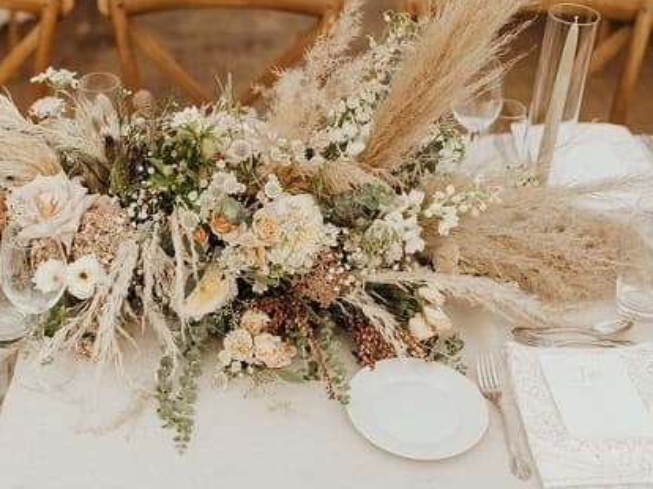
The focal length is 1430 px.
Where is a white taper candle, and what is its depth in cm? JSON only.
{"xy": [557, 103], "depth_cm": 191.2}
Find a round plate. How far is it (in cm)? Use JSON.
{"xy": [417, 409], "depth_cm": 165.1}
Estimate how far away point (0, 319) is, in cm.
175.9
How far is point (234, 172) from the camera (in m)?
1.71
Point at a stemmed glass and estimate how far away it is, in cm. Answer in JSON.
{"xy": [32, 292], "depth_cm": 166.8}
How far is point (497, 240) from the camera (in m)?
1.73
